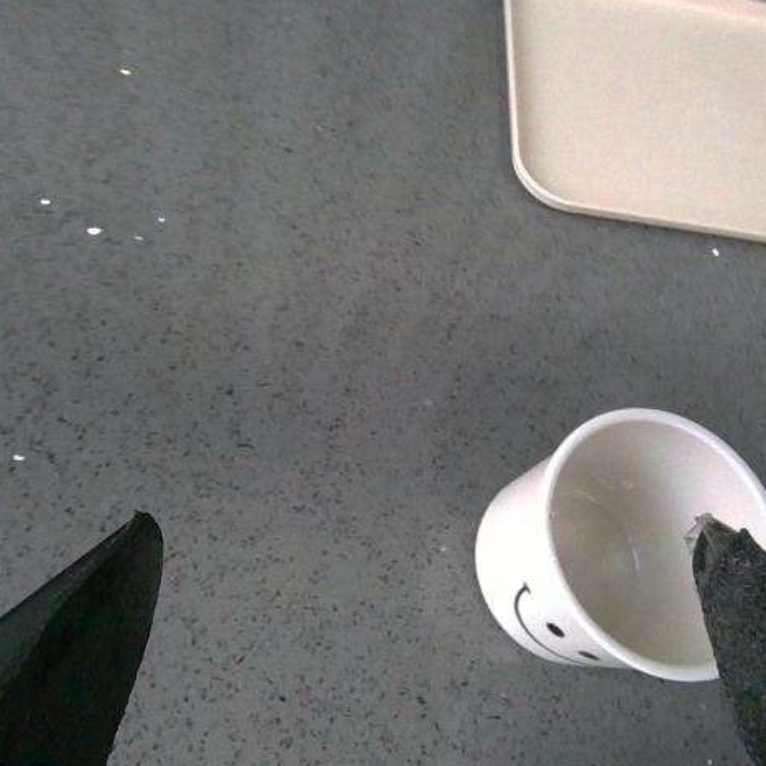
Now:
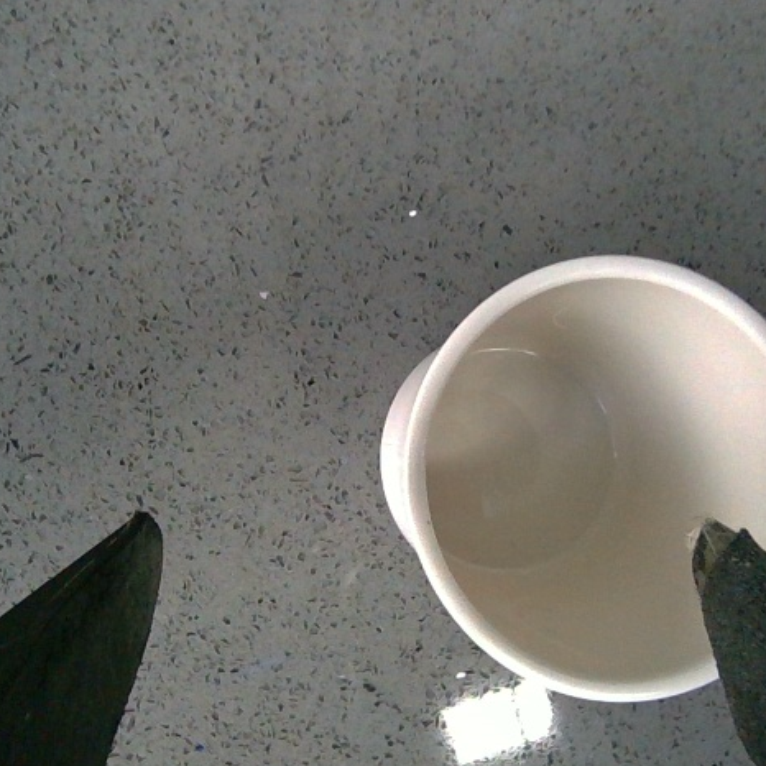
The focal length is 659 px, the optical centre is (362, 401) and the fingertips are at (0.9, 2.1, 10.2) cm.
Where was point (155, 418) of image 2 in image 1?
[334, 451]
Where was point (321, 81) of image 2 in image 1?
[498, 294]
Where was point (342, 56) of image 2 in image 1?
[514, 285]
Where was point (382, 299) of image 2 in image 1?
[502, 432]
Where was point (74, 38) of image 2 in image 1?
[361, 222]
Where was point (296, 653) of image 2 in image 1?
[376, 652]
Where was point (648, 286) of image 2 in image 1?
[671, 430]
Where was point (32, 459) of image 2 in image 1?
[245, 447]
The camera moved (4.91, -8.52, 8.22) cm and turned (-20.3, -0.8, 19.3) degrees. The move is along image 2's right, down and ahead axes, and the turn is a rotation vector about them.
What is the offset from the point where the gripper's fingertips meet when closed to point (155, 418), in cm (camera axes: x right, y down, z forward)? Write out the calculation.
Same point in image 1: (334, 451)
Lens distortion: small
Without the rotation = (334, 451) rotated by (20.3, 0.8, -19.3) degrees = (321, 222)
Shift in y = 222 - 418 = -196 px
Pixels from centre = 222 - 401 = -179 px
Depth = (focal length * move down - pixels from centre * move ahead) / shift = (659 * (-8.52) - (-179) * 8.22) / (-196) = (-5614.68 - (-1471.38)) / (-196) = -4143.3 / (-196) = 21.1 cm
Right of the camera = (x - centre x) * depth / focal length = (155 - 362) * 21.1 / 659 = -6.6 cm
Down from the camera = (y - centre y) * depth / focal length = (418 - 401) * 21.1 / 659 = 0.5 cm
From the fingertips = (right, down, depth) - fingertips = (-6.6, 0.5, 21.1) - (0.9, 2.1, 10.2) = (-7.5, -1.6, 10.9) cm
Between the fingers? no
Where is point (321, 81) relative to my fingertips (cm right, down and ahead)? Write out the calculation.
Same point in image 1: (498, 294)
Lens distortion: small
Without the rotation = (498, 294) rotated by (20.3, 0.8, -19.3) degrees = (435, -18)
Shift in x = 435 - 321 = 114 px
Pixels from centre = 435 - 362 = 73 px
Depth = (focal length * move right - pixels from centre * move ahead) / shift = (659 * 4.91 - 73 * 8.22) / 114 = (3235.69 - 600.06) / 114 = 2635.63 / 114 = 23.1 cm
Right of the camera = (x - centre x) * depth / focal length = (321 - 362) * 23.1 / 659 = -1.4 cm
Down from the camera = (y - centre y) * depth / focal length = (81 - 401) * 23.1 / 659 = -11.2 cm
From the fingertips = (right, down, depth) - fingertips = (-1.4, -11.2, 23.1) - (0.9, 2.1, 10.2) = (-2.3, -13.3, 12.9) cm
Between the fingers? no
